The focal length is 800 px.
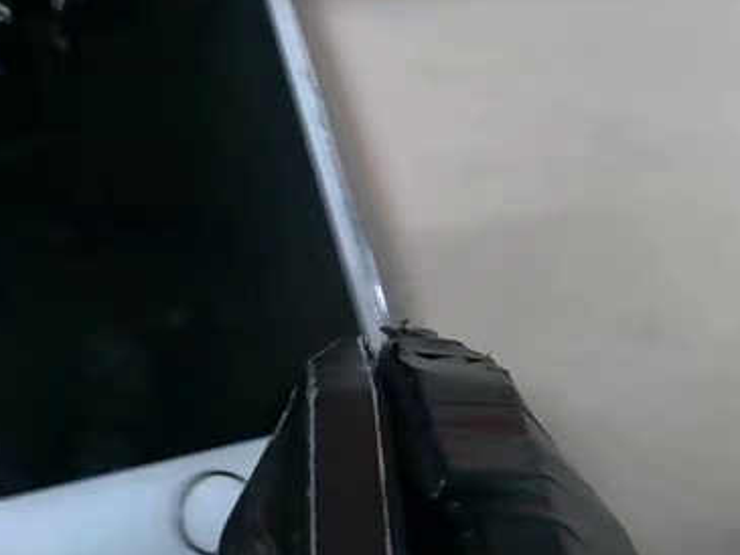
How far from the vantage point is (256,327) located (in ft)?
0.33

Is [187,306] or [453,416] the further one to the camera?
[187,306]

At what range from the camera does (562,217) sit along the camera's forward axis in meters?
0.12

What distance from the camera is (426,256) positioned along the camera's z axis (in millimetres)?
111

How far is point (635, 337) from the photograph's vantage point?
0.368 feet

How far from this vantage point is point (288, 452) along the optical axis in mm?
68

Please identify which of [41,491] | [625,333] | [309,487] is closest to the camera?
[309,487]

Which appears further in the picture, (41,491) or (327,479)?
(41,491)

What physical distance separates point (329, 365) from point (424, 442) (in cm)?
1.8

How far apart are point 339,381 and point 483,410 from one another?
1.4cm

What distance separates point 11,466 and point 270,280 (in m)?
0.04

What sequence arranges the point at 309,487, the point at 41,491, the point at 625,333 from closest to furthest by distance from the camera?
the point at 309,487
the point at 41,491
the point at 625,333

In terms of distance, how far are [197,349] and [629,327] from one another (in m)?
0.06

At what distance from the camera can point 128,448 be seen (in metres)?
0.09

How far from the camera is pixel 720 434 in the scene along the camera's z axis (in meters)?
0.11

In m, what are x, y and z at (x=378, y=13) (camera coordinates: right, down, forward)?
(0.001, -0.040, 0.122)

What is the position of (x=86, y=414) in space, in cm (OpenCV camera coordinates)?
(-3.5, 1.7, 9.4)

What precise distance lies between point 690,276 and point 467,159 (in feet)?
0.12

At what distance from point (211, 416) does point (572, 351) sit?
4.9 centimetres

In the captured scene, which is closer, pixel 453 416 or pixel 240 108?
pixel 453 416

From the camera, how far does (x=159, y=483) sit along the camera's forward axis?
0.09m

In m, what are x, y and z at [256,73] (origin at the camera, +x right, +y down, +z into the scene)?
(-0.016, -0.029, 0.114)

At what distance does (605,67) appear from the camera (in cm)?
12.4
